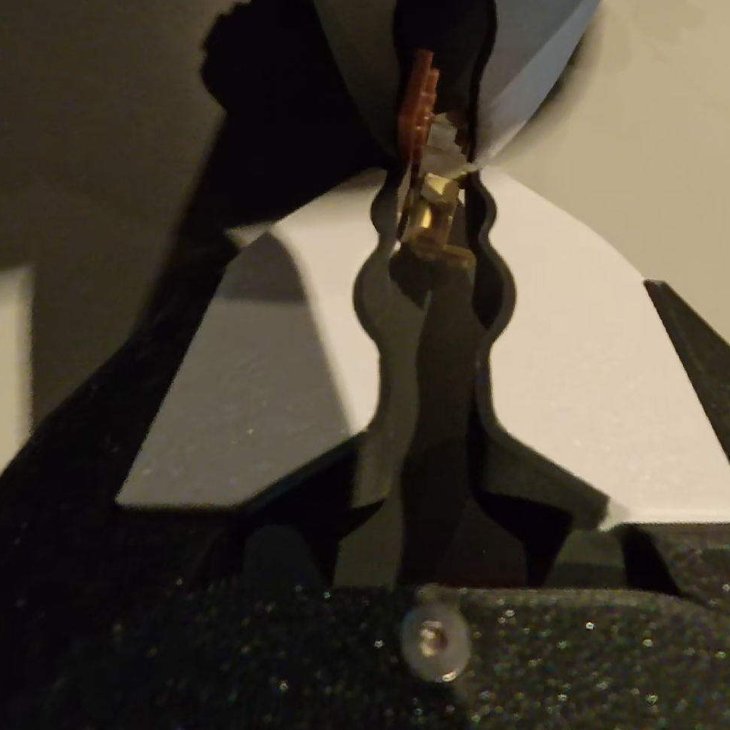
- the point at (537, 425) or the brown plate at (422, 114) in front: point at (537, 425)
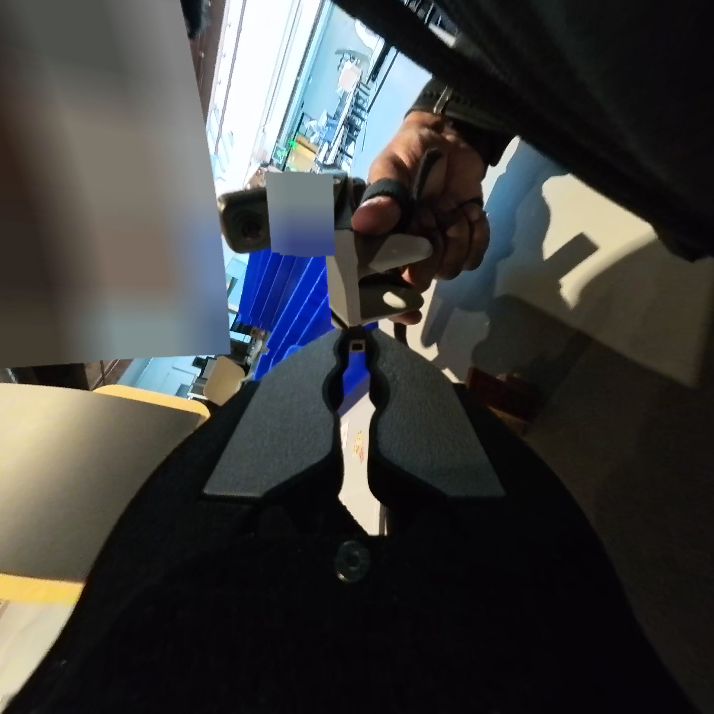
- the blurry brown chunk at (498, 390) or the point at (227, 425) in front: point at (227, 425)
